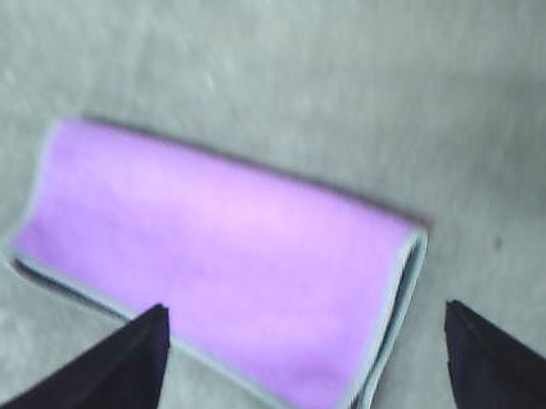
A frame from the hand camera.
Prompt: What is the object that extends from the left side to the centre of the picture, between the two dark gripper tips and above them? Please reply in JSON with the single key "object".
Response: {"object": "folded cloth"}

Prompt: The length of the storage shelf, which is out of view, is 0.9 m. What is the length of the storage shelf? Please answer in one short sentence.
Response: The storage shelf is 0.9 m long.

Prompt: Estimate how far point (446, 192) lies from the folded cloth seen at (224, 255) in the physical scene. Give it in cm.
Response: The 3D distance between the folded cloth seen at (224, 255) and point (446, 192) comes to 12.9 cm.

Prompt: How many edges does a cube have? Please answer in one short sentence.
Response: A cube has twelve edges.

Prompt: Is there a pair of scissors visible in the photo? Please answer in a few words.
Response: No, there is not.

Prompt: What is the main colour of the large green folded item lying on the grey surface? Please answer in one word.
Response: Purple

Prompt: Can you tell how far the folded cloth seen at (224, 255) is from the camera, in cm?
Response: The folded cloth seen at (224, 255) sits 33.7 cm from the camera.

